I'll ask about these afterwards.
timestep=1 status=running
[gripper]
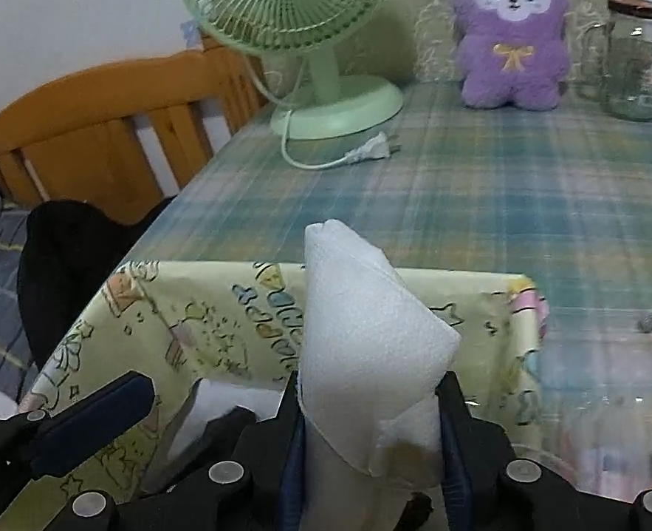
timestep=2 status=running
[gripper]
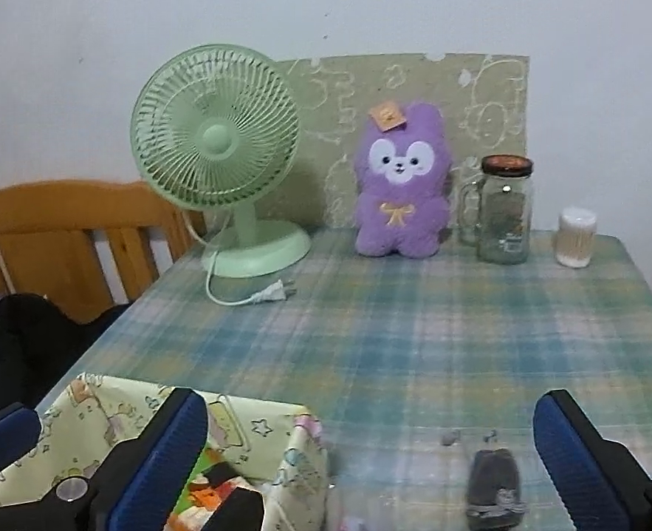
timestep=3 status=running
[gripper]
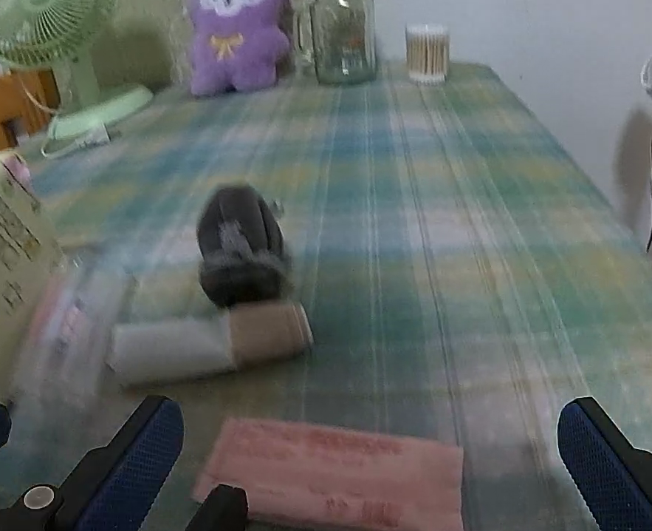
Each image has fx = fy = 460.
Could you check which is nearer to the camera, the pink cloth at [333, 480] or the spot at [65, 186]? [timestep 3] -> The pink cloth at [333, 480]
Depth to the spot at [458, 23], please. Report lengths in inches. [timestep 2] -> Approx. 22.7 in
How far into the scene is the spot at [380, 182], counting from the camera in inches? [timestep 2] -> Approx. 24.6 in
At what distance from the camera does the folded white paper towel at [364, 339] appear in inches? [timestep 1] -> Approx. 3.9 in
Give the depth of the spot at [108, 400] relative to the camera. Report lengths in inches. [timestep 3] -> Approx. 7.6 in
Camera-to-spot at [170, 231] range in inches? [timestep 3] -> Approx. 12.0 in
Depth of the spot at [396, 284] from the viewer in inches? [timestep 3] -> Approx. 9.4 in
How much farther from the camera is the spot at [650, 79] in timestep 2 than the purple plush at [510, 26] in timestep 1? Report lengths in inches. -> 3.6 in
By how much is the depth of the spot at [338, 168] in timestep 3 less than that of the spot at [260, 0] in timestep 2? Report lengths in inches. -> 10.6 in
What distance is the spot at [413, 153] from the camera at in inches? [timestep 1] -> Approx. 17.5 in
